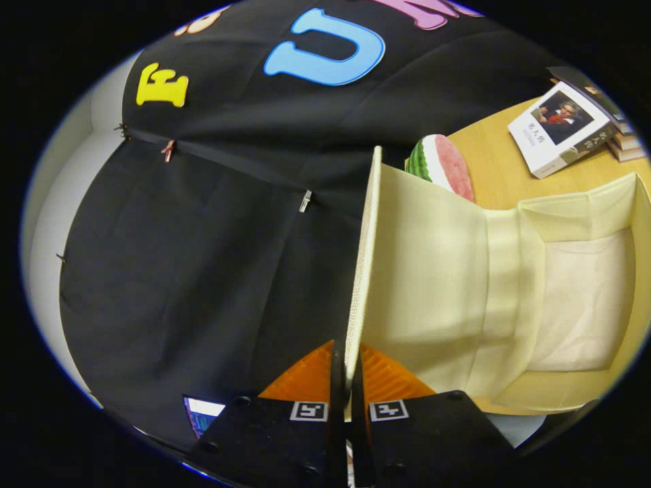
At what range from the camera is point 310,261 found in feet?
2.931

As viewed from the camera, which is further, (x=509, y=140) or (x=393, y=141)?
(x=393, y=141)

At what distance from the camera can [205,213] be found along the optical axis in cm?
78.3

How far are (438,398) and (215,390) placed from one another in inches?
37.38

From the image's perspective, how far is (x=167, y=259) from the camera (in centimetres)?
69.0

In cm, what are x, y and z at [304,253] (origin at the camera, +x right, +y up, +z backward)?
(-8.7, -4.5, -89.2)

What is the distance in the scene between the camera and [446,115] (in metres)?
0.514

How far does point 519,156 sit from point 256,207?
0.898 meters

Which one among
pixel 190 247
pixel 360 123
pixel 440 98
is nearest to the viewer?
pixel 440 98

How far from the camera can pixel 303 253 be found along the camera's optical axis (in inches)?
35.08

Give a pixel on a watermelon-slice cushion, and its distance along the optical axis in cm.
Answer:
[444,163], 39.6 cm

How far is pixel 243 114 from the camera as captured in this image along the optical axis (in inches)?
25.49

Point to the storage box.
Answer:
(586, 297)

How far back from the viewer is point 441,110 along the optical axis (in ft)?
1.645

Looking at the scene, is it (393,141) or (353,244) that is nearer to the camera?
(393,141)

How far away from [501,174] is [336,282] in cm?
74.7

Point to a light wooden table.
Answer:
[498,169]

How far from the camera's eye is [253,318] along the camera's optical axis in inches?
29.89

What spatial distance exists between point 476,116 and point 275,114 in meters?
0.673

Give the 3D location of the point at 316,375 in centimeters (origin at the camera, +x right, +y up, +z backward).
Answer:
(-0.7, -7.8, -9.6)
